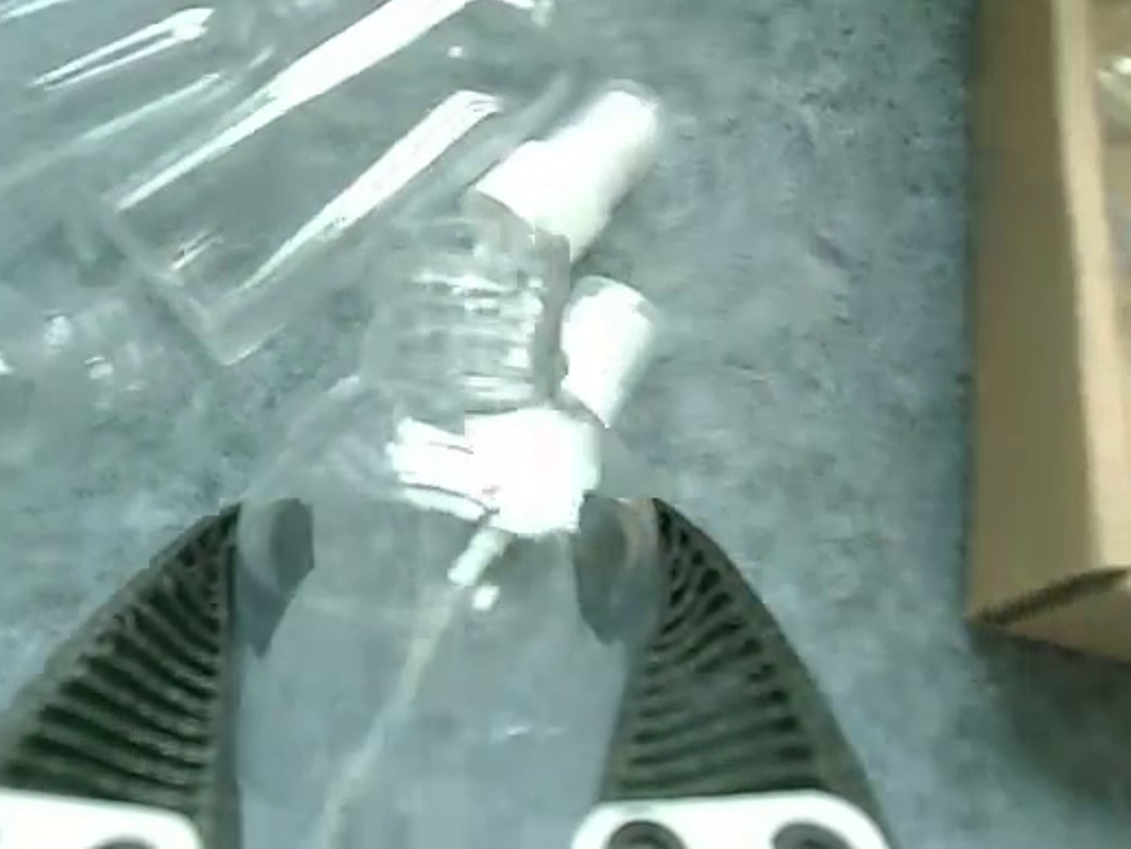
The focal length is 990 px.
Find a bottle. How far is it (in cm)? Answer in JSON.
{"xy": [446, 564], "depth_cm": 10.9}
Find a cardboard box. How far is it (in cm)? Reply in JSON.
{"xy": [1050, 529], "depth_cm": 13.6}
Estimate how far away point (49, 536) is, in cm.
17.6
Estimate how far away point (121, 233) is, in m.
0.202
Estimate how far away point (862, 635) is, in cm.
16.2
